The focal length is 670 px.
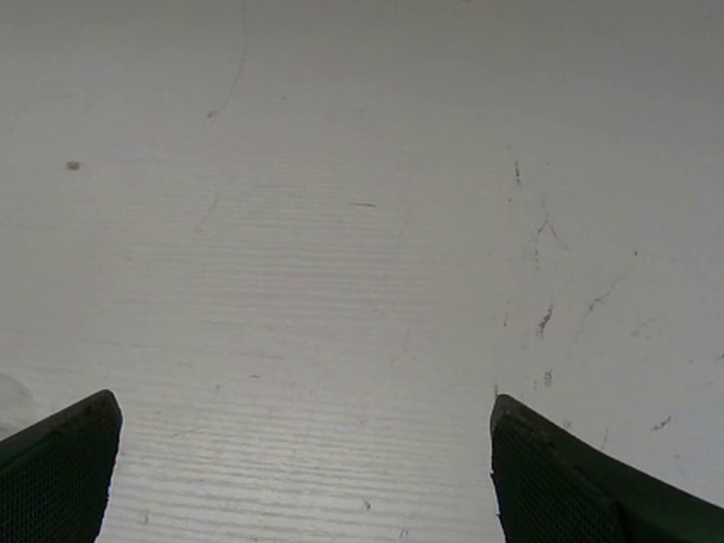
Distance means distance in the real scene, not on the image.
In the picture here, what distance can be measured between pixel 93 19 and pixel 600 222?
29.8 cm

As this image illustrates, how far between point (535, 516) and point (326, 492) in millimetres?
142

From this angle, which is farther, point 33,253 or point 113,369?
point 33,253

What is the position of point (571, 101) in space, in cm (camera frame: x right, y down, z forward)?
(10.8, -8.7, 35.9)

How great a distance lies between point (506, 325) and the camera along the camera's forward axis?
0.284 meters

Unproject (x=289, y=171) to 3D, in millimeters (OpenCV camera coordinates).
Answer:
(-35, -48, 328)

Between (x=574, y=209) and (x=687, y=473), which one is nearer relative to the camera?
(x=687, y=473)

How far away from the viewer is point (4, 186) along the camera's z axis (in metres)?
0.318

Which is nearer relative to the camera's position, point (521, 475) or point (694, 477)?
point (521, 475)

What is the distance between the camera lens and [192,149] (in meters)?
0.334

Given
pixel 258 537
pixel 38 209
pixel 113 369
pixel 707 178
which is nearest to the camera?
pixel 258 537

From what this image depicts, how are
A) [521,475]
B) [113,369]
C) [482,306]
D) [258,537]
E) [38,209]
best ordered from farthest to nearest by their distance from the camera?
[38,209], [482,306], [113,369], [258,537], [521,475]

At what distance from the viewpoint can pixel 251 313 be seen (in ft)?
0.930

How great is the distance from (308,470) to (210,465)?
1.46 inches

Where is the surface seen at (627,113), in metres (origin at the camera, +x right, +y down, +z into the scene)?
(0.135, -0.080, 0.356)

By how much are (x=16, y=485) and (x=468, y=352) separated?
204 millimetres

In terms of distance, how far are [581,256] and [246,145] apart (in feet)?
0.550

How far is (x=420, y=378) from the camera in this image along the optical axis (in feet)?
0.882

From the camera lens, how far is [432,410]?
261 mm

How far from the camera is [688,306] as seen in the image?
293mm

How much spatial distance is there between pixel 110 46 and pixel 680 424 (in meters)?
0.340

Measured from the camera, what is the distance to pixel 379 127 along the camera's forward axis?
0.346 metres

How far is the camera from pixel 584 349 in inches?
10.98
